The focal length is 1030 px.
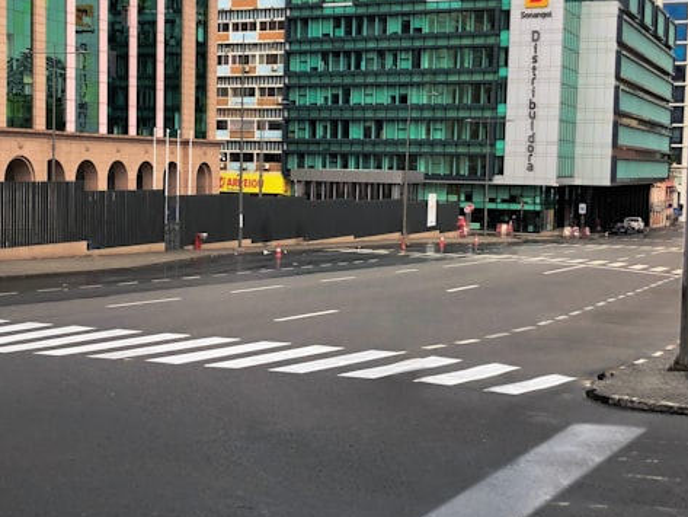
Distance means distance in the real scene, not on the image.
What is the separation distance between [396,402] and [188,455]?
3.84 metres

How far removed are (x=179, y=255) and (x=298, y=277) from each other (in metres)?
12.2

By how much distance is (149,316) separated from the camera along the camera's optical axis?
21987mm

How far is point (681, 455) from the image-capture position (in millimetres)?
10991

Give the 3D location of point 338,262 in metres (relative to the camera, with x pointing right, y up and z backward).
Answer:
(-0.30, -0.19, -46.10)

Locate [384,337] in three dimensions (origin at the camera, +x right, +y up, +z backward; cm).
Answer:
(76, -150, -1978)

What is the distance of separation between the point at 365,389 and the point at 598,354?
6161 millimetres

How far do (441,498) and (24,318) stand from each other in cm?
1433

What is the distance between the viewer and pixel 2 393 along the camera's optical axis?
12899 millimetres

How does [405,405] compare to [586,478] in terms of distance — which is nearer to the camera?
[586,478]

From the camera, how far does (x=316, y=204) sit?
6349cm

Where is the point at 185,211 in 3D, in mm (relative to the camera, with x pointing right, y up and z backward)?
(-8012, 2346, -51318)

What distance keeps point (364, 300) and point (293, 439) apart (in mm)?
16259

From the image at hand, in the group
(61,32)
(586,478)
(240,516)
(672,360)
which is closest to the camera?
(240,516)

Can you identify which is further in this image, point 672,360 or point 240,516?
point 672,360

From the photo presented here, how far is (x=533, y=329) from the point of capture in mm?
21963

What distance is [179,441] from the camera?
35.0ft

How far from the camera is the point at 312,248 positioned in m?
59.6

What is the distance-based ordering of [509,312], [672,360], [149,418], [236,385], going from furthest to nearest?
[509,312]
[672,360]
[236,385]
[149,418]

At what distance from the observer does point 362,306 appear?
2558 cm

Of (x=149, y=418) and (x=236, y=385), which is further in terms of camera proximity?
(x=236, y=385)

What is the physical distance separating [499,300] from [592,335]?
7062 millimetres

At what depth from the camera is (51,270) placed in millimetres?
35356
